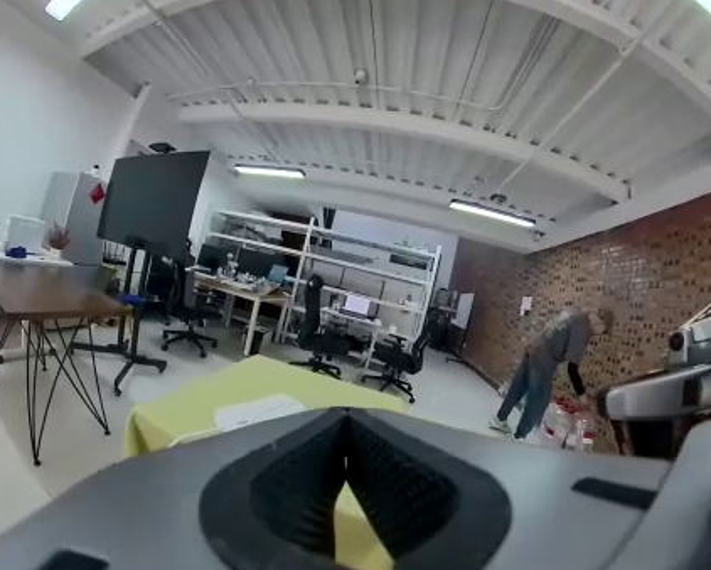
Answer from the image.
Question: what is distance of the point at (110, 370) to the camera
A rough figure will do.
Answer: 5ft, roughly.

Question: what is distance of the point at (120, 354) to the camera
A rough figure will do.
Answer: 5ft, roughly.

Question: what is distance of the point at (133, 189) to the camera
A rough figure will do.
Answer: 5ft, roughly.

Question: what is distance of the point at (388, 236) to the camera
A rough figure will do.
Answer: 19ft, roughly.

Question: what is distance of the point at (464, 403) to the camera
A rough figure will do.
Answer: 10ft, roughly.

